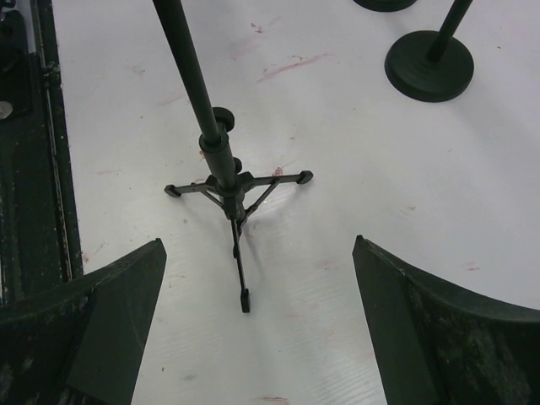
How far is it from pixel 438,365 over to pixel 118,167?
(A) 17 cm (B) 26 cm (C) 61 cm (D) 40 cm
D
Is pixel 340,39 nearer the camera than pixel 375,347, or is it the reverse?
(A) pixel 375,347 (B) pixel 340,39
A
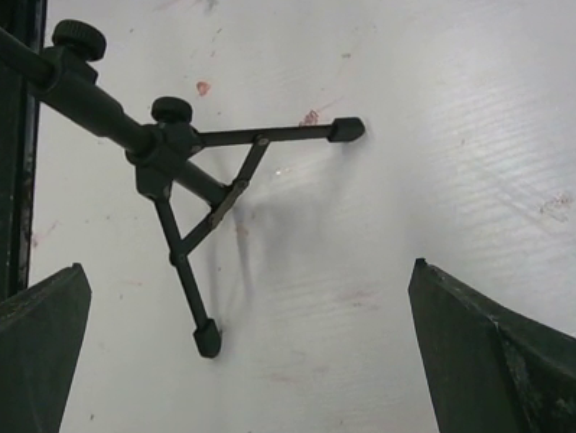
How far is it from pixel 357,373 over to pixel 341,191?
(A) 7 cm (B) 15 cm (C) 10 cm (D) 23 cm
C
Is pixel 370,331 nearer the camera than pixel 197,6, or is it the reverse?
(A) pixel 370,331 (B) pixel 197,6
A
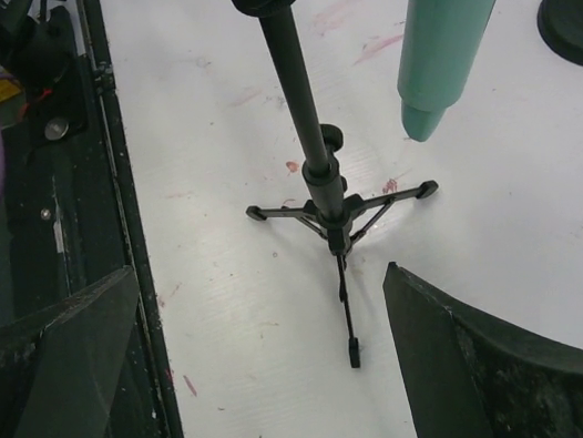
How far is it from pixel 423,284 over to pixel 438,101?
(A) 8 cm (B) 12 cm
B
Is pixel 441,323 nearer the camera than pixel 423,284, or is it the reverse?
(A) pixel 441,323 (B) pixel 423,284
A
